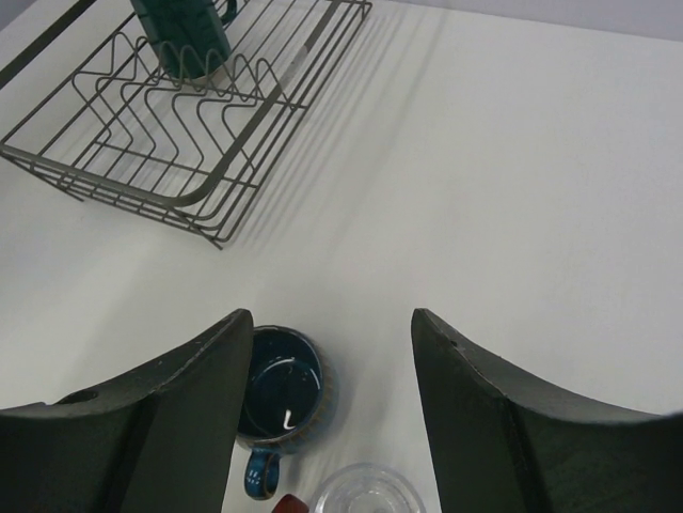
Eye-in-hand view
**Question:** After a left-right mirror of this image, would the part of the rack seen at 181,152 sit in the left or right half?
**Answer:** right

**Question:** If a curtain were drawn across the photo starting from the left edge, would the rack seen at 181,152 be hidden before the centre is?
**Answer:** yes

